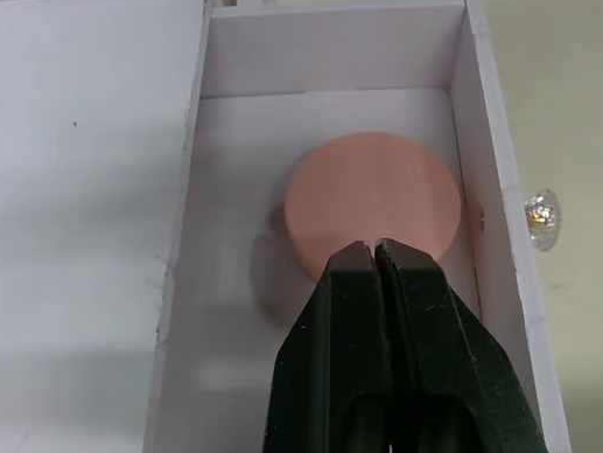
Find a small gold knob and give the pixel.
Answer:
(540,217)

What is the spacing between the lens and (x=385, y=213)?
0.142 m

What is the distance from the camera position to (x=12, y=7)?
168 mm

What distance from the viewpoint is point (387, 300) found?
2.88 inches

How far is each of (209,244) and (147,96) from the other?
0.176 ft

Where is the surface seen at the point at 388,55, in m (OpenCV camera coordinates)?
(0.033, -0.064, 0.169)

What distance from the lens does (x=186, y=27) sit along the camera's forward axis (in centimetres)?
15.8

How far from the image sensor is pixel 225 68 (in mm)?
172

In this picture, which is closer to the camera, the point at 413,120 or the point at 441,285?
the point at 441,285

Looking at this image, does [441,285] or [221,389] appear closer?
[441,285]

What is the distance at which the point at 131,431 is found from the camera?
10.6cm

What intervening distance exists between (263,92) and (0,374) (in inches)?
5.00

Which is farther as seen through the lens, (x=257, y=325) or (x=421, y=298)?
(x=257, y=325)

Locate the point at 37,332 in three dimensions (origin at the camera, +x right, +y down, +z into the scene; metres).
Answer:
(-0.066, 0.026, 0.119)

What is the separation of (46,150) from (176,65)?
0.157 ft

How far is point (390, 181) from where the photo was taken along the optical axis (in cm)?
14.7

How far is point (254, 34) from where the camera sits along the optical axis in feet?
0.522

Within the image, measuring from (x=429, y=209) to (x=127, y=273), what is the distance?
8.8 centimetres
